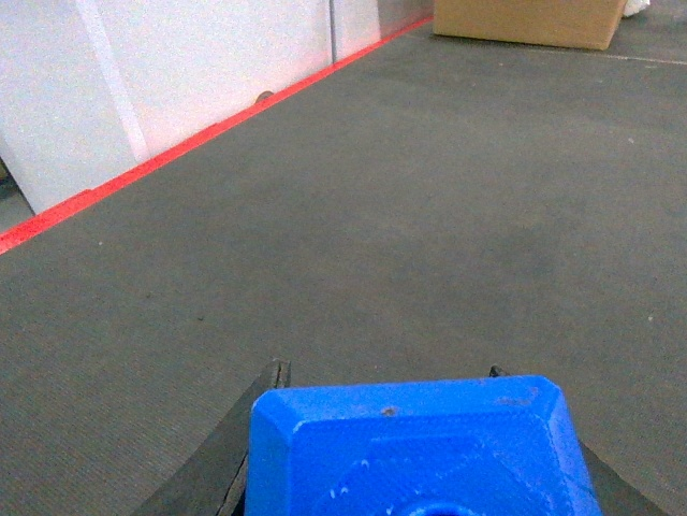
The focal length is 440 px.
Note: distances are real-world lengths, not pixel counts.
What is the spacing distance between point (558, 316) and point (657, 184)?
0.321 m

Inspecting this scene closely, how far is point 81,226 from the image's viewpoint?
531 millimetres

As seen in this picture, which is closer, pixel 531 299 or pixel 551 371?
pixel 551 371

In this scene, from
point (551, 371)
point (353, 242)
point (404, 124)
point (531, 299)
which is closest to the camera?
point (551, 371)

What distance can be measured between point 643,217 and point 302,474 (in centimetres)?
58.1

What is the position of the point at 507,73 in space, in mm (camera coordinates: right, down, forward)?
(346, -433, 954)

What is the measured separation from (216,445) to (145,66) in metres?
0.749

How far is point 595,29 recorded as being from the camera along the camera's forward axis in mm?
1035

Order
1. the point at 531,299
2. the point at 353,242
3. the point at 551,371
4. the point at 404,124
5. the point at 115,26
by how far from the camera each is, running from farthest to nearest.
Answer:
the point at 404,124 → the point at 115,26 → the point at 353,242 → the point at 531,299 → the point at 551,371

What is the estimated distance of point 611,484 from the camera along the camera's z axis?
0.061 metres

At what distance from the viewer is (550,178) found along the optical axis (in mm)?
586

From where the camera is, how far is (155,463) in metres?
0.293

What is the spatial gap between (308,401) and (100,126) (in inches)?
28.61

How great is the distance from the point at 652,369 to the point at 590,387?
0.057 m

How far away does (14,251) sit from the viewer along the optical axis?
19.46 inches

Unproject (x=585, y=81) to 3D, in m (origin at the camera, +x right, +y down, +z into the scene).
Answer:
(0.491, -0.393, 0.897)

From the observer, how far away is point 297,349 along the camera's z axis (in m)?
0.371

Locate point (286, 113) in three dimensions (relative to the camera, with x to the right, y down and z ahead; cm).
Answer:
(-12.5, -29.1, 81.1)

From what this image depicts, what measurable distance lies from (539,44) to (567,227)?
851 millimetres

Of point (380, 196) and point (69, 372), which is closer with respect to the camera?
point (69, 372)

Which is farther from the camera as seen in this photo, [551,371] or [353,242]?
[353,242]

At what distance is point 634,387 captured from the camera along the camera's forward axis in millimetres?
330

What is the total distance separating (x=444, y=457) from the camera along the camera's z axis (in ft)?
0.193
